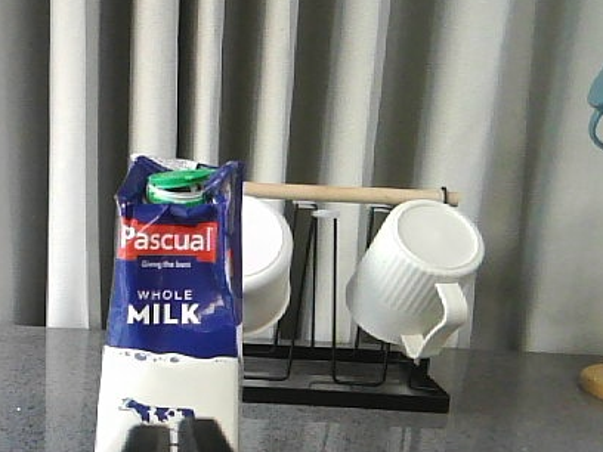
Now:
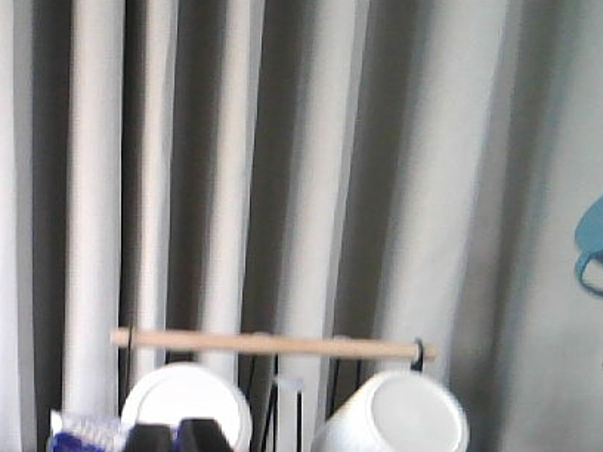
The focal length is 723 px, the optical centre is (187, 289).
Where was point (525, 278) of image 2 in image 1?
[549, 162]
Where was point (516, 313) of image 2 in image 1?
[541, 197]
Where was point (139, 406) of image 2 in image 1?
hidden
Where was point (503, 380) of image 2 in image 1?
[530, 262]
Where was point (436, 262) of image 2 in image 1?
[464, 140]
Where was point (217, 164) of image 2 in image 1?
[263, 52]
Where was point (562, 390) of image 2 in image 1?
[586, 269]
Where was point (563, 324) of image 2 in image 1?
[586, 204]
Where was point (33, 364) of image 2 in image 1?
[98, 242]
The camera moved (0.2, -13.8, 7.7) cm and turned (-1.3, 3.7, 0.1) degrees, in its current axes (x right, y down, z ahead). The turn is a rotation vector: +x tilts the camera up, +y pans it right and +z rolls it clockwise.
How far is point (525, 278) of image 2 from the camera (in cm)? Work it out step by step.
Match in image 1: (549, 162)
Lens distortion: small
Corrected for the turn = (549, 162) rotated by (1.3, -3.7, -0.1) degrees = (493, 148)
Shift in y = 148 - 278 = -130 px
Pixels from centre = 148 - 289 = -141 px
Depth = (focal length * move down - pixels from centre * move ahead) / shift = (723 * (-13.8) - (-141) * 7.7) / (-130) = (-9977.4 - (-1085.7)) / (-130) = -8891.7 / (-130) = 68.4 cm
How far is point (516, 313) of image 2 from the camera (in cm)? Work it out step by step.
Match in image 1: (541, 197)
Lens distortion: small
Corrected for the turn = (541, 197) rotated by (1.3, -3.7, -0.1) degrees = (486, 183)
Shift in y = 183 - 313 = -130 px
Pixels from centre = 183 - 289 = -106 px
Depth = (focal length * move down - pixels from centre * move ahead) / shift = (723 * (-13.8) - (-106) * 7.7) / (-130) = (-9977.4 - (-816.2)) / (-130) = -9161.2 / (-130) = 70.5 cm
